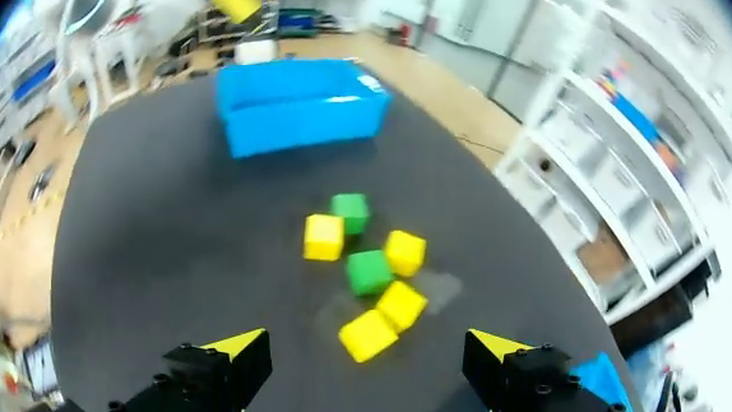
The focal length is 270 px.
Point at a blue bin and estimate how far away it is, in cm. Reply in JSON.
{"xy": [279, 89], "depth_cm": 39.3}
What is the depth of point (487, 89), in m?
2.728
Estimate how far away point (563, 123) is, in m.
1.046
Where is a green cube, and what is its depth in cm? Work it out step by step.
Pixel: (366, 268)
Edges: (349, 276), (389, 269)
Size in pixels = √((389 - 349)² + (276 - 269)²) = 41 px
True size ≈ 3.6 cm
Depth = focal length · true size / size in pixels = 270 · 3.6 / 41 = 23.7 cm
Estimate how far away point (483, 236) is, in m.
0.328
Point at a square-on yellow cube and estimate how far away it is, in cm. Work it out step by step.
Pixel: (324, 228)
Edges: (322, 259), (325, 214)
Size in pixels = √((325 - 322)² + (259 - 214)²) = 45 px
True size ≈ 4.2 cm
Depth = focal length · true size / size in pixels = 270 · 4.2 / 45 = 25.2 cm
